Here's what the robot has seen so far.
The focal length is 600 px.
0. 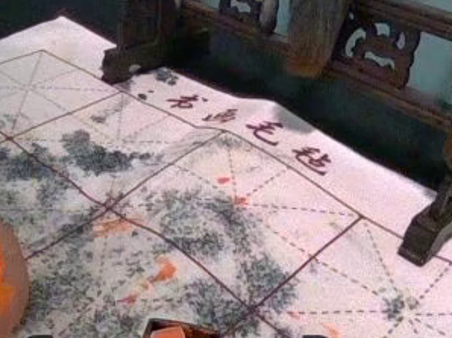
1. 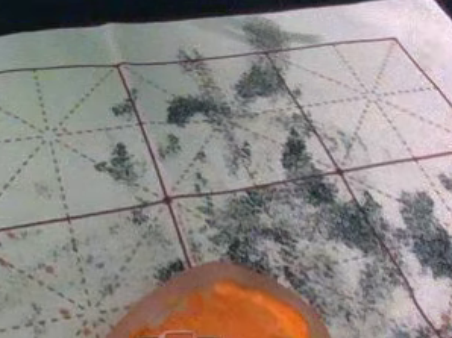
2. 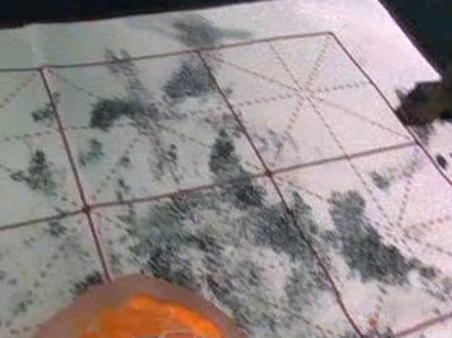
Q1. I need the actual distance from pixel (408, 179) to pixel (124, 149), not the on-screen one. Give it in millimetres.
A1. 153 mm.

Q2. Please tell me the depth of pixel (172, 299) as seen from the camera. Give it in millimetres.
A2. 243 mm.

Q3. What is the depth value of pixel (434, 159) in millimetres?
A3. 350 mm.

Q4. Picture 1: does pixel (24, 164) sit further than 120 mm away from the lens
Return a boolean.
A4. True

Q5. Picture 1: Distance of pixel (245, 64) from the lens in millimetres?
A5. 373 mm.

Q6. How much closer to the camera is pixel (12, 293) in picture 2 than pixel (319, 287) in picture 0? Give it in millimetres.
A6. 47 mm.

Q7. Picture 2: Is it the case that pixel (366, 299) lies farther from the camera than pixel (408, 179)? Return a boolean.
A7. False

